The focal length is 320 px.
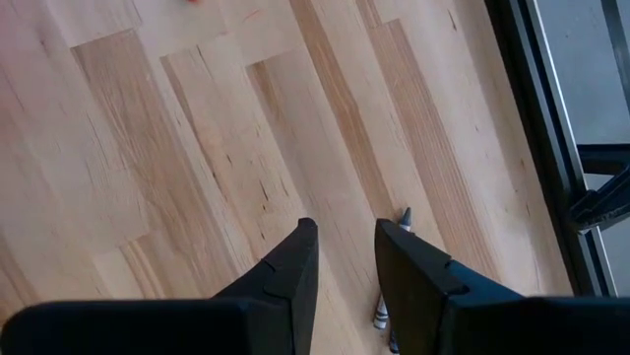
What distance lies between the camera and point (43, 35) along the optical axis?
0.597 feet

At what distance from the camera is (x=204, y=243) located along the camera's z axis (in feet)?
0.687

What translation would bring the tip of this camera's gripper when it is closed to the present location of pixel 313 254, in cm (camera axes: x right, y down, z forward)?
(-1.3, 0.0, -3.0)

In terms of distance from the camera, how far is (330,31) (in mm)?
216

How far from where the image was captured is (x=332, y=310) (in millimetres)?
231

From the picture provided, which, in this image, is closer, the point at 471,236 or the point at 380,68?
the point at 380,68

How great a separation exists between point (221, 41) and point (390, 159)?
0.454 feet

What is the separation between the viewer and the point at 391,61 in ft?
0.743

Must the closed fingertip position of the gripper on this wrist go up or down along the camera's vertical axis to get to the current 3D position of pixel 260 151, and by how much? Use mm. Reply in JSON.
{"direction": "up", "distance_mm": 36}

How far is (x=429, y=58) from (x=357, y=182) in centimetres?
10.5

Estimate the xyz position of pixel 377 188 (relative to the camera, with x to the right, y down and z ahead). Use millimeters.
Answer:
(41, 8, 232)

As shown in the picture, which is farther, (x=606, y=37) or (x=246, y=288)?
(x=606, y=37)

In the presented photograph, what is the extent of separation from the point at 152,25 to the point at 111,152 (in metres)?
0.082

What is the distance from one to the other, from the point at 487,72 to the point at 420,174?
9.5 centimetres

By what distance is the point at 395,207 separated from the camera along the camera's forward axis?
235 millimetres

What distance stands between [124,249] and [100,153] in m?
0.062

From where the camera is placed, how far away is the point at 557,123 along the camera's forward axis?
239 millimetres

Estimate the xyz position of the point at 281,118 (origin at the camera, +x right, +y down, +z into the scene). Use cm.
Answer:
(-2.7, -4.0, 21.4)

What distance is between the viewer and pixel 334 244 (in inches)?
8.97

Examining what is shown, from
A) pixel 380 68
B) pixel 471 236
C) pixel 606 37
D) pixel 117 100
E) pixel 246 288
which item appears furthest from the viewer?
pixel 606 37

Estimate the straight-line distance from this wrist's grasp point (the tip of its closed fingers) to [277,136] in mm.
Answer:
121

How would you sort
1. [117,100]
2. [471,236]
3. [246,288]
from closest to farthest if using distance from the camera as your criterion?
[246,288]
[117,100]
[471,236]

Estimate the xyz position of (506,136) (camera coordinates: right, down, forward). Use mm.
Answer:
(147, -33, 251)

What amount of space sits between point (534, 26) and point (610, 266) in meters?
0.206

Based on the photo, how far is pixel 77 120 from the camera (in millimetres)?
189

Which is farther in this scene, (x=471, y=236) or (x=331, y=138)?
(x=471, y=236)

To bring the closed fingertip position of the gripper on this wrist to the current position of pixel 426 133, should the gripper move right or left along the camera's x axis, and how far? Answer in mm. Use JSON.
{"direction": "right", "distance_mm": 67}
